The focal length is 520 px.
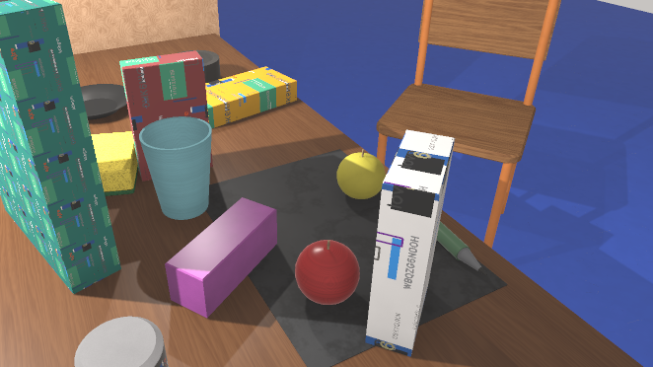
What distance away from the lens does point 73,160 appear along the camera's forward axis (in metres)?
0.458

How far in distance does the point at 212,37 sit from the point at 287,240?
2.604 feet

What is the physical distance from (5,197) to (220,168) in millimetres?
277

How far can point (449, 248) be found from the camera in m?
0.592

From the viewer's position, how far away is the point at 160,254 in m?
0.577

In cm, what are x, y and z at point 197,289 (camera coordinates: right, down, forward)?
(-12.2, 10.0, 48.5)

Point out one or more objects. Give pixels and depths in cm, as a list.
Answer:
- cup (179,166): 57.7 cm
- box (248,95): 85.8 cm
- marker (457,248): 58.4 cm
- block (221,256): 50.2 cm

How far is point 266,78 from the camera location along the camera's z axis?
0.922 meters

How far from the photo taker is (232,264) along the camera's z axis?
517 mm

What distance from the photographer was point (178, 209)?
2.029ft

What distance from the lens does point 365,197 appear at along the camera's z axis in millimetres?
665

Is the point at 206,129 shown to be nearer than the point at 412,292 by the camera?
No

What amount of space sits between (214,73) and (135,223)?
43.6cm

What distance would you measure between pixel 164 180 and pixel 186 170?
1.23 inches

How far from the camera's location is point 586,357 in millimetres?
492

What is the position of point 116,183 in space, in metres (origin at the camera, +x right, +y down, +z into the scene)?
(-0.276, 0.001, 0.659)
